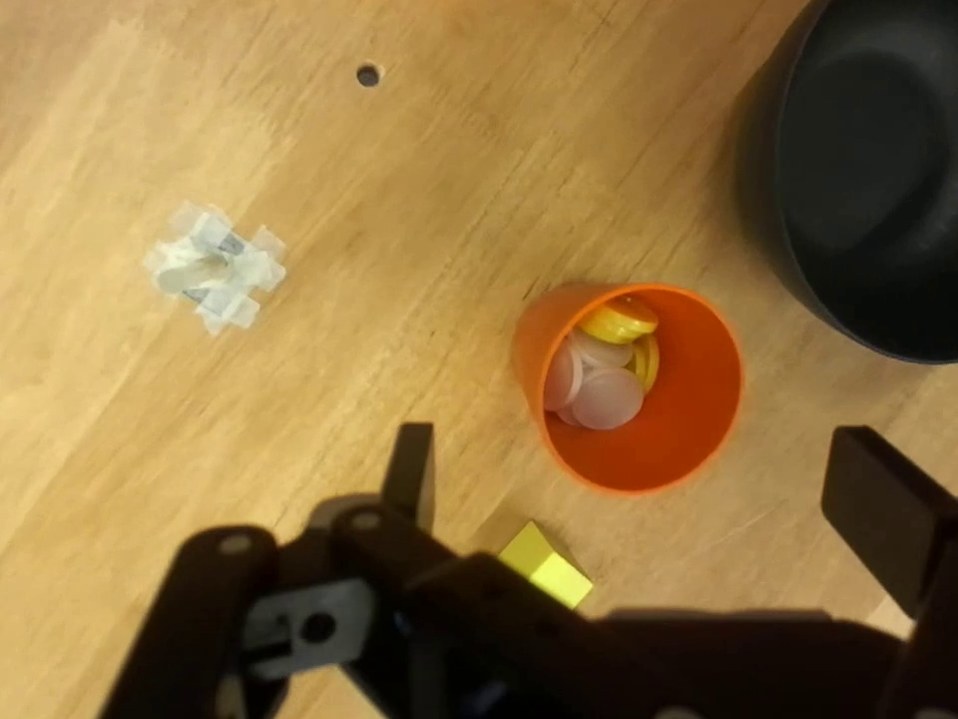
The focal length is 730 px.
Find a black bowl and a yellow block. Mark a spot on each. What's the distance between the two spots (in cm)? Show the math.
Black bowl: pixel (932, 163), depth ≈ 34.6 cm
Yellow block: pixel (529, 555), depth ≈ 34.1 cm
Offset in the image plane ≈ 26.5 cm
Depth offset = 34.6 - 34.1 = 0.5 cm
Distance = √(offset in the image plane² + depth offset²) = √(26.5² + 0.5²) = 26.5 cm
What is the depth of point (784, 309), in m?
0.355
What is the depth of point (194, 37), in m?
0.280
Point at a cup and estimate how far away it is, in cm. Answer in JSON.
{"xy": [635, 457], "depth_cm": 28.5}
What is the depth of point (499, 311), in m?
0.328
